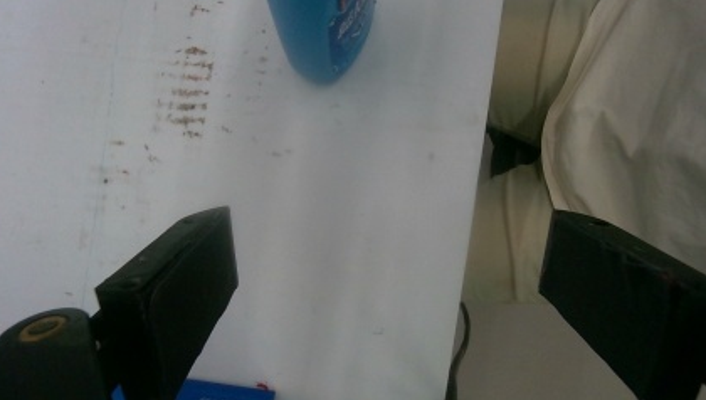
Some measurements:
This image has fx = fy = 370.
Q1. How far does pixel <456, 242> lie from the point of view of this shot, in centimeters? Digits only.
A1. 29.0

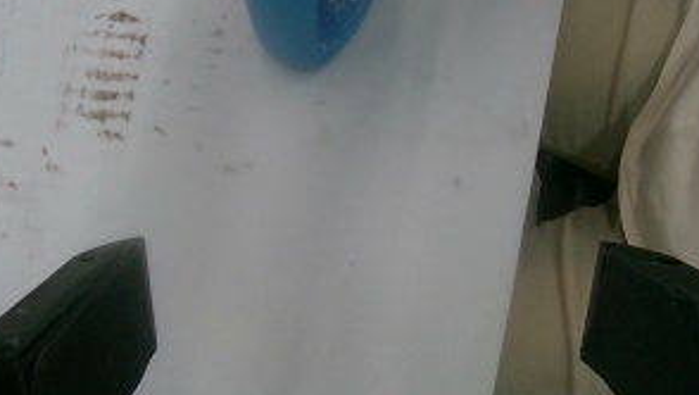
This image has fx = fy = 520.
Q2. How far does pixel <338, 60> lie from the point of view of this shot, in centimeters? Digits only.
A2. 28.6

